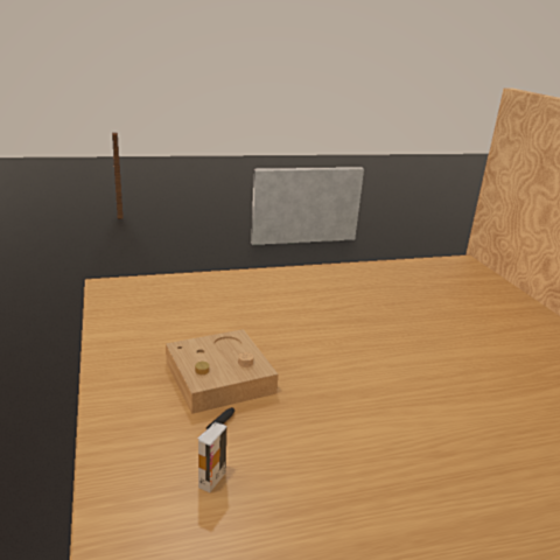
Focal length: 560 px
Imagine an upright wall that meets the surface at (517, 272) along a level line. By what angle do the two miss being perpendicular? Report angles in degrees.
approx. 90 deg

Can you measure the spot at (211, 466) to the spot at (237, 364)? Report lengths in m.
approx. 0.17 m

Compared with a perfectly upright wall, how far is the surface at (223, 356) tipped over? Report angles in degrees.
approx. 86 deg

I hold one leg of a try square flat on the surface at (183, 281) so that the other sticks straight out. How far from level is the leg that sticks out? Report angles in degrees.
approx. 90 deg

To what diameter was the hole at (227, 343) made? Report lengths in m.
approx. 0.03 m

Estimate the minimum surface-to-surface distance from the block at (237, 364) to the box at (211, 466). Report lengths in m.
approx. 0.09 m

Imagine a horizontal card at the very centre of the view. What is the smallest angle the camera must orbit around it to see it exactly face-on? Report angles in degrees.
approx. 65 deg

